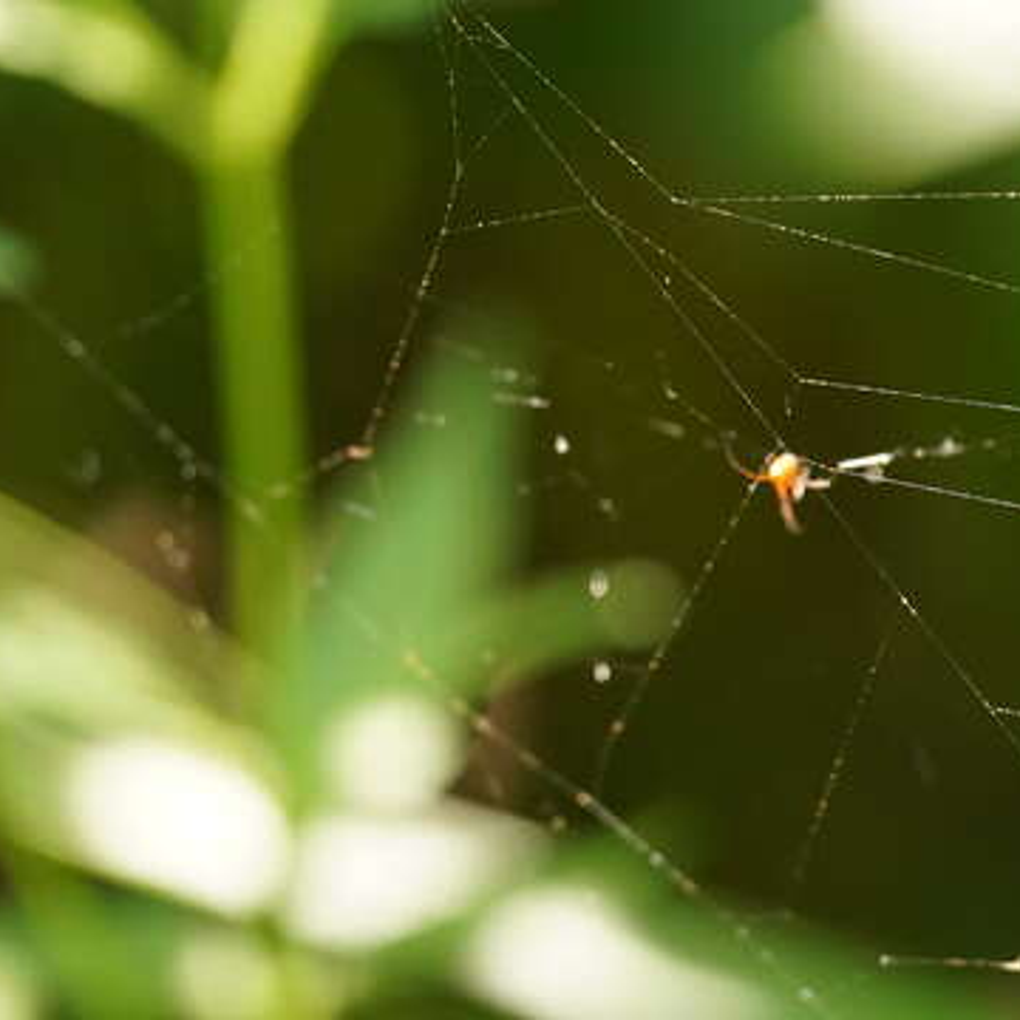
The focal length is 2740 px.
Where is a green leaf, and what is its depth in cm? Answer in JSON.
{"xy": [432, 604], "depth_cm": 21.4}
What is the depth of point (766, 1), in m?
0.24
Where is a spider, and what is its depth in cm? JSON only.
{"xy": [786, 483], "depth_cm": 18.8}
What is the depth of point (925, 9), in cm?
22.2
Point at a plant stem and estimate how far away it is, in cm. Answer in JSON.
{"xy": [256, 386], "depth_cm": 20.2}
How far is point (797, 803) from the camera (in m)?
0.26
